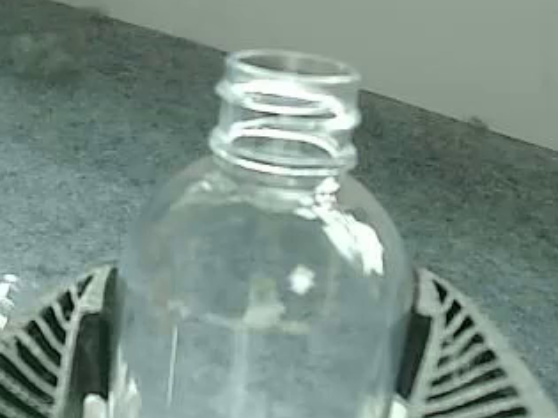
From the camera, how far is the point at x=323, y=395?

10.7 centimetres

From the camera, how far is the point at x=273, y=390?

10.4 centimetres

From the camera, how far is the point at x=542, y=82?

44.5 centimetres

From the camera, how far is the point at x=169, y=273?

10.5 centimetres

